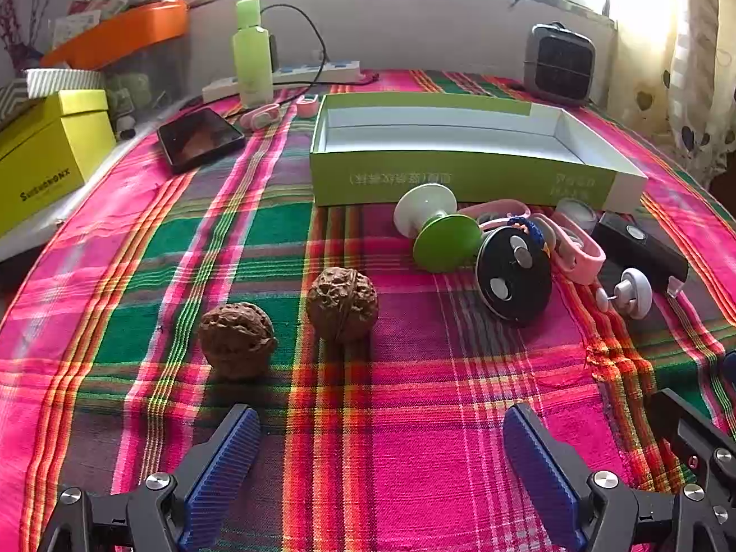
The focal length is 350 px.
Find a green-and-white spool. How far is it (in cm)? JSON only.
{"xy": [435, 226], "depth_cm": 14.3}
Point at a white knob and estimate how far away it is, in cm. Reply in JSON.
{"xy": [632, 285], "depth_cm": 13.7}
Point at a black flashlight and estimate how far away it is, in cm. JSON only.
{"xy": [640, 249], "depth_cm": 15.4}
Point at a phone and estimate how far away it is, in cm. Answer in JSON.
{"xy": [200, 139], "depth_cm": 27.4}
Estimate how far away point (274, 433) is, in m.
0.114
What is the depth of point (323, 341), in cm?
14.0
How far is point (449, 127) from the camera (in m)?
0.290
